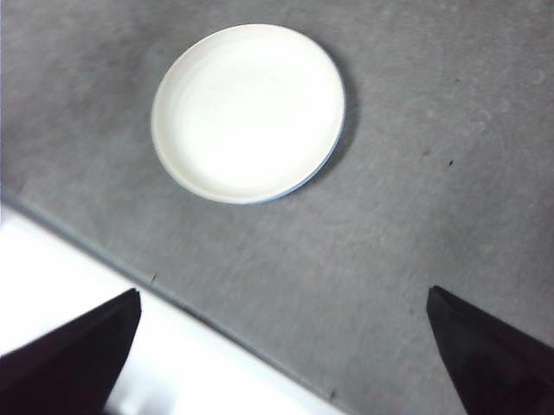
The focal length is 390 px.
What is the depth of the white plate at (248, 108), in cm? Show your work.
Actual size ≈ 21.2 cm
Opposite edges: (152, 114), (344, 114)
Size in the image = 344 − 152 = 192 px
Depth = focal length × actual size ÷ size in the image = 390 × 21.2 ÷ 192 = 43.1 cm
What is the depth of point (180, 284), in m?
0.417
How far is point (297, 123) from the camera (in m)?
0.411
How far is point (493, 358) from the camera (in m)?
0.089
